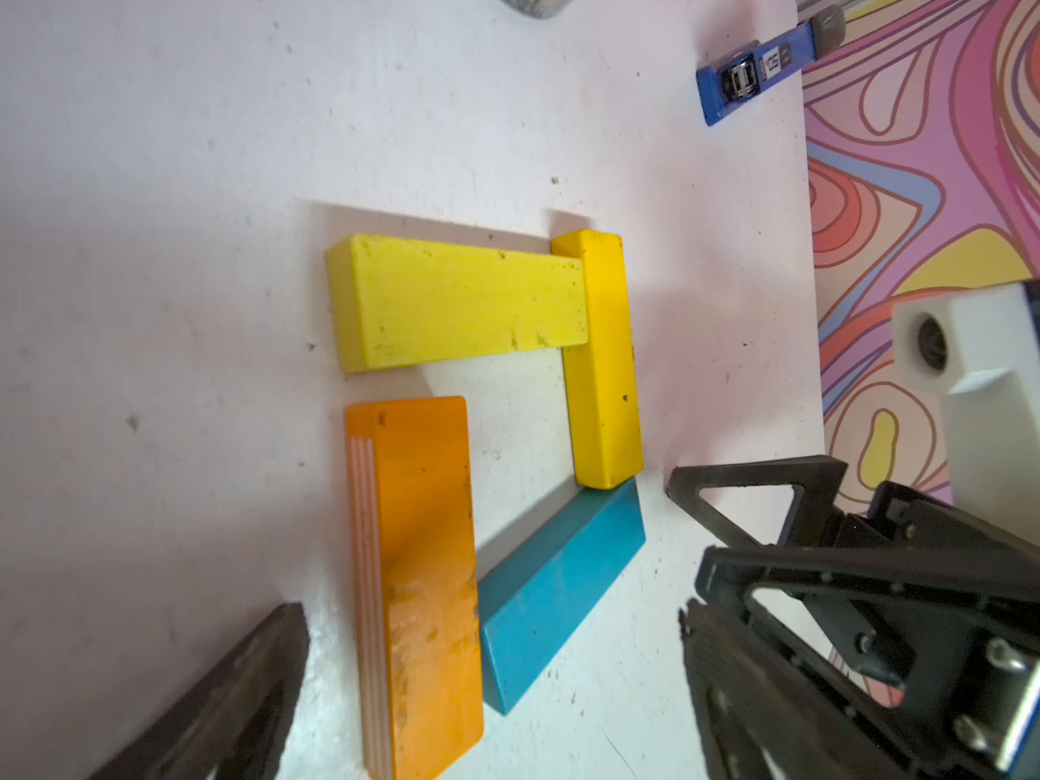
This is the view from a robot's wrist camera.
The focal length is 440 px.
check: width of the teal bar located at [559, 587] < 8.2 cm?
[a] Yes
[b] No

a

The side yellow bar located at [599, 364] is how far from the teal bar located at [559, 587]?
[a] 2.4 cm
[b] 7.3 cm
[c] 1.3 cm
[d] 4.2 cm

b

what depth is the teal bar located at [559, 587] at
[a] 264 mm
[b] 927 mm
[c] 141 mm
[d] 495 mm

c

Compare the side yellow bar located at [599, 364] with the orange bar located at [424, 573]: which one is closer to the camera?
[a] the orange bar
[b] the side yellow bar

a

